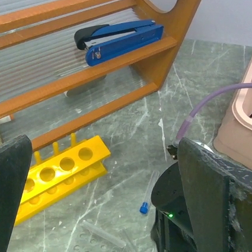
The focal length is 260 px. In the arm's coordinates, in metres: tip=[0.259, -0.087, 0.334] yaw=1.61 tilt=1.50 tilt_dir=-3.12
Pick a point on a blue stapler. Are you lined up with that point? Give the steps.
Blue stapler: pixel (119, 36)
Spot straight below the gripper: (81, 235)
Gap right in the picture ≈ 0.032 m
Gap up in the picture ≈ 0.264 m
Picture right, in the arm's axes = (cos(yaw), sin(yaw)) = (cos(1.61), sin(1.61)) = (-0.039, 0.999)
Picture up, in the arm's axes = (-sin(yaw), cos(yaw)) = (-0.999, -0.039)
Move = gap right × picture right + gap up × picture up = 0.032 × (-0.039, 0.999) + 0.264 × (-0.999, -0.039) = (-0.265, 0.022) m
Target = tip + move = (0.259, -0.087) + (-0.265, 0.022) = (-0.006, -0.065) m
Distance to move = √((-0.265)² + 0.022²) = 0.266 m
Lined up (within 0.02 m)? 0.266 ≥ 0.02, so no
